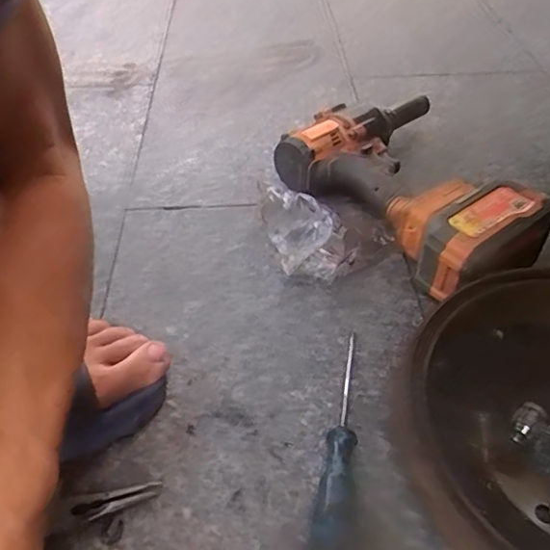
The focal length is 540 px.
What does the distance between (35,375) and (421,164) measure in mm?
518

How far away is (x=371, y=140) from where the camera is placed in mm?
585

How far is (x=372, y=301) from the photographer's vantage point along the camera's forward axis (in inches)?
20.12

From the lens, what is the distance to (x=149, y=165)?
0.675 meters

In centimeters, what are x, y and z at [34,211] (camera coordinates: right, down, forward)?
(-12.1, -3.2, 27.2)

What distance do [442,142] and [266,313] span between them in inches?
13.73

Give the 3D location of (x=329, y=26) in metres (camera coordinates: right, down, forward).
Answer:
(0.094, -0.426, 0.933)

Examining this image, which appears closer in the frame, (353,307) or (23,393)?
(23,393)

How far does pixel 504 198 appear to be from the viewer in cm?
48.6

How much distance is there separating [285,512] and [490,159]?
47.1 cm

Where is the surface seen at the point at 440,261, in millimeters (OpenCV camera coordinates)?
(141, -11, 462)

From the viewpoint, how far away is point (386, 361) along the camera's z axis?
0.464m

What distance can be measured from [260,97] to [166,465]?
0.539 m

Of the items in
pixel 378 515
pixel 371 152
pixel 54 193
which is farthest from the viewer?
pixel 371 152

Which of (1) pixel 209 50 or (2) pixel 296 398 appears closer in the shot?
(2) pixel 296 398

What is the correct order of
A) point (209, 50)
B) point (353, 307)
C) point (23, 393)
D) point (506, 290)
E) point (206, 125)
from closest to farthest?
point (23, 393)
point (506, 290)
point (353, 307)
point (206, 125)
point (209, 50)

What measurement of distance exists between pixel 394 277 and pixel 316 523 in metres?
0.242

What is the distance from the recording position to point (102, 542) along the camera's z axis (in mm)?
370

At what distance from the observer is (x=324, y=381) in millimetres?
456

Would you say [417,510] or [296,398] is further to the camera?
[296,398]

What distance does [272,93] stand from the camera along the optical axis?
30.56 inches

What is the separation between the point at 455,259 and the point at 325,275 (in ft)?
0.402

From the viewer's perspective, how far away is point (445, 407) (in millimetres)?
427
